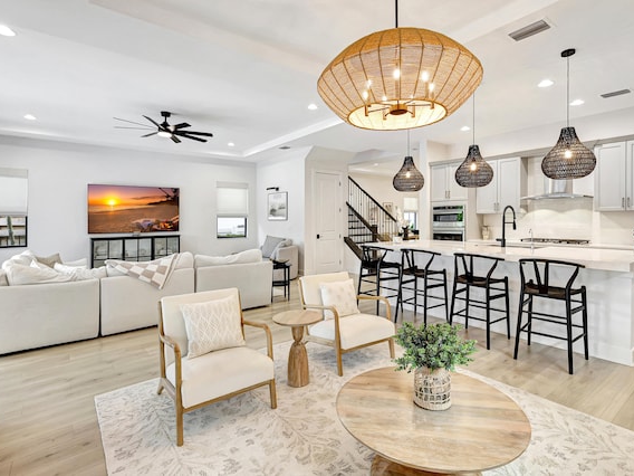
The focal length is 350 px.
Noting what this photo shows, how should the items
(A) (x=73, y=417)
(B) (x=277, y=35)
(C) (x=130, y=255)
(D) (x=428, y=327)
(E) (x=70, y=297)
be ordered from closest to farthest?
(D) (x=428, y=327), (A) (x=73, y=417), (B) (x=277, y=35), (E) (x=70, y=297), (C) (x=130, y=255)

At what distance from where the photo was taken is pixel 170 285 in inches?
181

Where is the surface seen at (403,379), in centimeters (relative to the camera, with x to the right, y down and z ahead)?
(52, 84, 207)

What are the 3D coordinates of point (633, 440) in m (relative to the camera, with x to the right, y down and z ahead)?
(1.94, 1.24, 2.09)

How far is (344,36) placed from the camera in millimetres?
3243

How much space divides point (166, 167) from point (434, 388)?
825 centimetres

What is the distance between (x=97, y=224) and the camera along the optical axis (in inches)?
296

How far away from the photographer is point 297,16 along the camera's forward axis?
2935 millimetres

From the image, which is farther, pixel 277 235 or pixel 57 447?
pixel 277 235

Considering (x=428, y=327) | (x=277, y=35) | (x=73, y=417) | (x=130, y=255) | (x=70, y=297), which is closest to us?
(x=428, y=327)

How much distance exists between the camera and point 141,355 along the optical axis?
3612 mm

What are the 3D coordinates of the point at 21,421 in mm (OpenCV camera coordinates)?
(-2050, 1277, 2484)

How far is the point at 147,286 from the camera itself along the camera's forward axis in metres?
4.38

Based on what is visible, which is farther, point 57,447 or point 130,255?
point 130,255

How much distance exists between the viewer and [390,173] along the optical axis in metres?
11.9

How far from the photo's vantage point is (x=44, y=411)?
2.61m

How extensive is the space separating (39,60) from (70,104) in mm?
1573

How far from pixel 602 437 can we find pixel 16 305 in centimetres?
505

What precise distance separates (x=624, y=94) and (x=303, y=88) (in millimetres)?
4192

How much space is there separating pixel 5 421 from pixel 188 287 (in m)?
2.38

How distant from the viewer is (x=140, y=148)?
7903 mm

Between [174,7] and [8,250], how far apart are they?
6.33m

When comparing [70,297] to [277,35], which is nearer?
[277,35]
